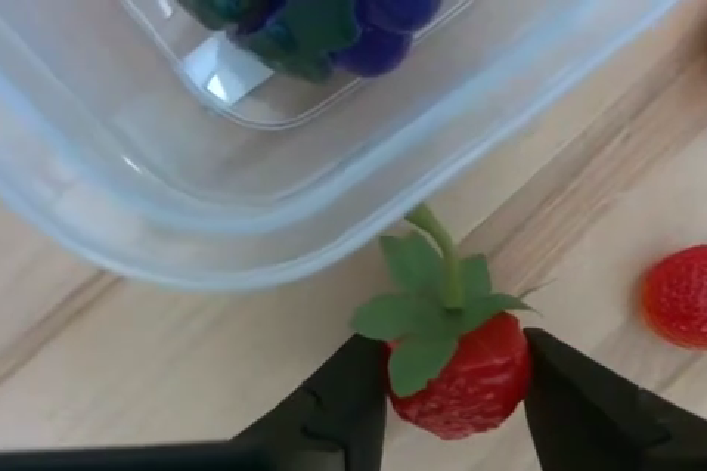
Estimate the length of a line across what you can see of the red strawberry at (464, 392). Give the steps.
Physical size ≈ 2.6 cm
Edge pixels: (419, 425), (528, 347)
Apparent size = √((528 - 419)² + (425 - 347)²) = 134 px
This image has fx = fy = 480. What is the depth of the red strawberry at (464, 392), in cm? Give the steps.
Distance = focal length × physical size / apparent size = 480 × 2.6 / 134 = 9.3 cm
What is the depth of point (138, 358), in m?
0.098
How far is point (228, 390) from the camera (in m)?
0.103
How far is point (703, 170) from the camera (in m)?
0.127
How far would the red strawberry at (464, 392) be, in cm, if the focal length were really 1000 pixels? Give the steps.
Distance = focal length × physical size / apparent size = 1000 × 2.6 / 134 = 19.4 cm
